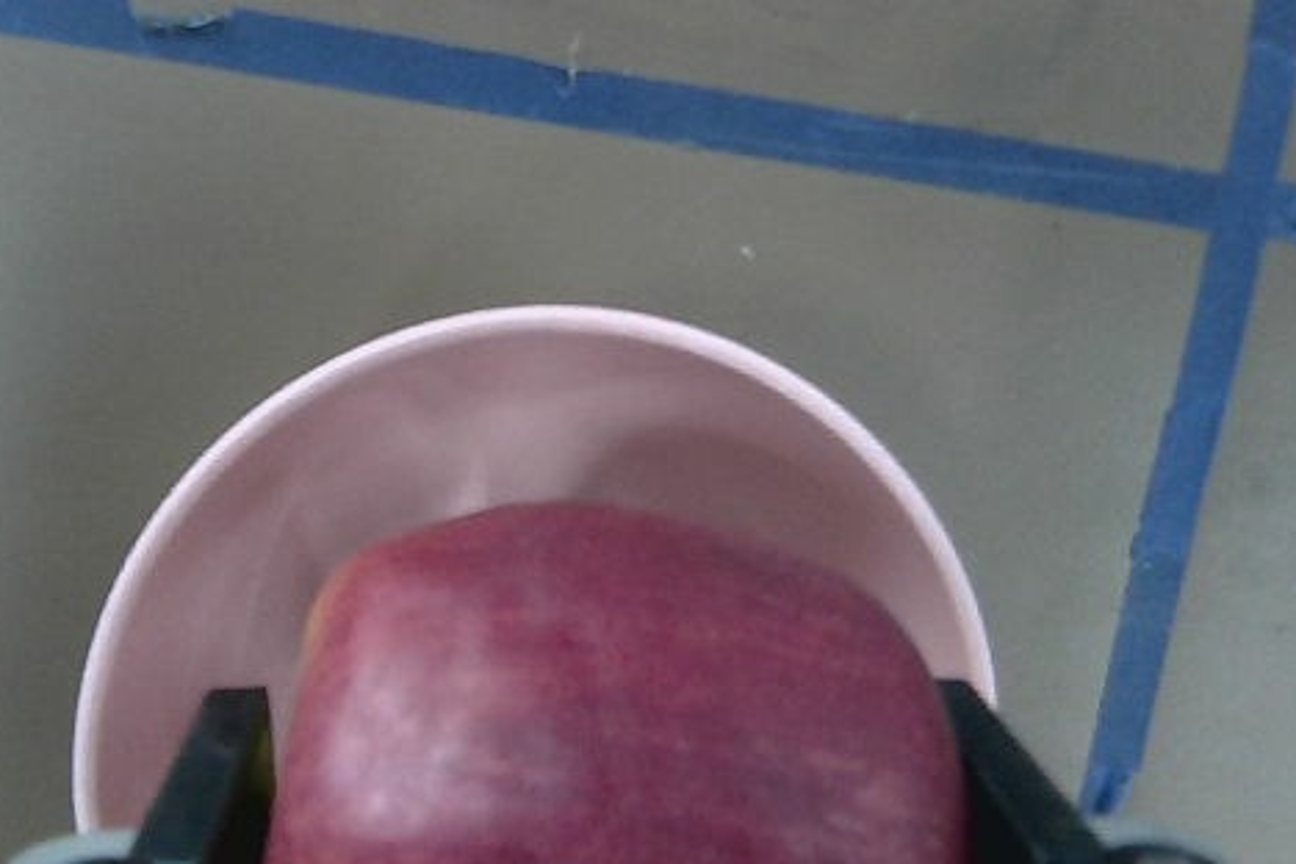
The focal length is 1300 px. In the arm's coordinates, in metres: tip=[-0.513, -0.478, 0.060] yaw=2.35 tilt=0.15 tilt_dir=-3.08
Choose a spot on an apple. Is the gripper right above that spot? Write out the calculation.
Apple: at (618, 846)
Spot straight below the gripper: (584, 751)
Gap right in the image: about -0.005 m (as if seen from straight overhead; perspective puts the point's pixel right of the landing spot)
Gap up in the image: about 0.009 m (as if seen from straight overhead; perspective puts the point's pixel below the landing spot)
Image right, in the arm's axes = (cos(yaw), sin(yaw)) = (cos(2.35), sin(2.35)) = (-0.703, 0.711)
Image up, in the arm's axes = (-sin(yaw), cos(yaw)) = (-0.711, -0.703)
Move = gap right * image right + gap up * image up = -0.005 * (-0.703, 0.711) + 0.009 * (-0.711, -0.703) = (-0.003, -0.010) m
Goal = tip + move = (-0.513, -0.478) + (-0.003, -0.010) = (-0.516, -0.488) m
Distance to move = sqrt((-0.003)^2 + (-0.010)^2) = 0.010 m
Lined up (within 0.02 m)? 0.010 < 0.02, so yes
